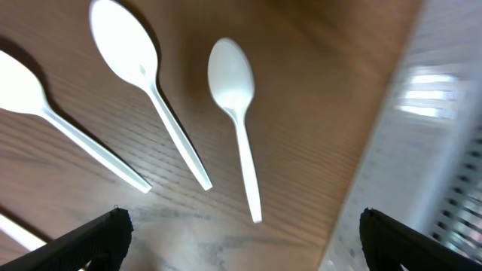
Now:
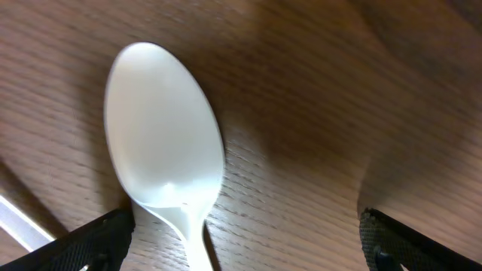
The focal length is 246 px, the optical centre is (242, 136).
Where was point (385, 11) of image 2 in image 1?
[306, 29]
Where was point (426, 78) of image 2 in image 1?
[325, 53]
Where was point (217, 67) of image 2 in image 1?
[248, 48]
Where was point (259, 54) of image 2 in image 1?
[263, 44]
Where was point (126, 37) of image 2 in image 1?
[216, 37]
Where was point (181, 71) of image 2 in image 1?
[236, 49]
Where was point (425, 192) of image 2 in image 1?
[335, 103]
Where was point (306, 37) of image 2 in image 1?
[280, 37]
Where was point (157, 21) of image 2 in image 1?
[227, 32]
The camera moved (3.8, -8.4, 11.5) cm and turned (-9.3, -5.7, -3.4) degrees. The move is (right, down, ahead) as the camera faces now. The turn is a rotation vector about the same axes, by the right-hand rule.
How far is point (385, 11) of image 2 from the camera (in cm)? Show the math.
Match in image 1: (306, 29)
Lens distortion: small
With the camera's turn undone = (306, 29) rotated by (9.3, 5.7, 3.4) degrees = (349, -22)
Parallax in x = 349 − 385 = -36 px
Pixels from centre = 349 − 242 = 107 px
Depth = (focal length × move right − pixels from centre × move ahead) ÷ parallax = (246 × 3.8 − 107 × 11.5) ÷ (-36) = (934.8 − 1230.5) ÷ (-36) = -295.7 ÷ (-36) = 8.2 cm
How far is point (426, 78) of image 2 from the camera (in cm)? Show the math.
Match in image 1: (325, 53)
Lens distortion: small
With the camera's turn undone = (325, 53) rotated by (9.3, 5.7, 3.4) degrees = (367, 7)
Parallax in y = 7 − 78 = -71 px
Pixels from centre = 7 − 136 = -129 px
Depth = (focal length × move down − pixels from centre × move ahead) ÷ parallax = (246 × (-8.4) − (-129) × 11.5) ÷ (-71) = (-2066.4 − (-1483.5)) ÷ (-71) = -582.9 ÷ (-71) = 8.2 cm
